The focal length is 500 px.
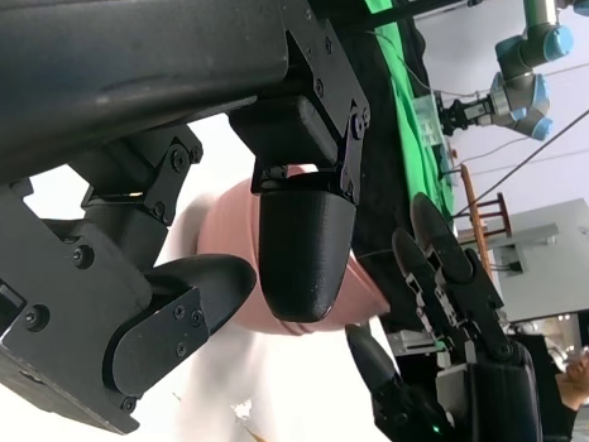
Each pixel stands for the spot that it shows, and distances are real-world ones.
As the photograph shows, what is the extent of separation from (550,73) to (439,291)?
7.579 feet

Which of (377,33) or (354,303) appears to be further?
(377,33)

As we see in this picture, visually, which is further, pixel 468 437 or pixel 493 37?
pixel 493 37

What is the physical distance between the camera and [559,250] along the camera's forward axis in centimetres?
177.5

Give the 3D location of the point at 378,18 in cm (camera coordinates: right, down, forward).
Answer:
(15.8, -38.3, 93.4)

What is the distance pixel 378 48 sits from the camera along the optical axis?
983 mm

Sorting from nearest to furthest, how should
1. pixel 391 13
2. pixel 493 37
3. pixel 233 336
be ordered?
pixel 233 336, pixel 391 13, pixel 493 37

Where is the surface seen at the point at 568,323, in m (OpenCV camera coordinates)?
(2.101, 0.791, 3.825)

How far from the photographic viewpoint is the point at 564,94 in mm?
2261

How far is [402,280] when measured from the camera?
123.0 cm

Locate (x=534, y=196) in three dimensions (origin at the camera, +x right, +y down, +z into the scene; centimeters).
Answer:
(125.0, -13.0, 259.5)

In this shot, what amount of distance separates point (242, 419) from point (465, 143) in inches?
91.84

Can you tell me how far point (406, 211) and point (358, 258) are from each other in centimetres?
17.3

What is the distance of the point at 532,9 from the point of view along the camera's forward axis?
4.347 ft

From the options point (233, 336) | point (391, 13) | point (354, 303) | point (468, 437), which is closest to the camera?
point (468, 437)

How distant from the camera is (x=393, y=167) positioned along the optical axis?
3.477 feet

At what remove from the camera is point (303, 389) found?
19.23 inches

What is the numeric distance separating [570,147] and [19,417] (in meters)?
2.678

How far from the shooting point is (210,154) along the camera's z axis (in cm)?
41.2

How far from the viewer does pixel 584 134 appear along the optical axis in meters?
2.359

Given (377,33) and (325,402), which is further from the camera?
(377,33)

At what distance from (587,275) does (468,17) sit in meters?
1.233

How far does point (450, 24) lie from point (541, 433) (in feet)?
7.504
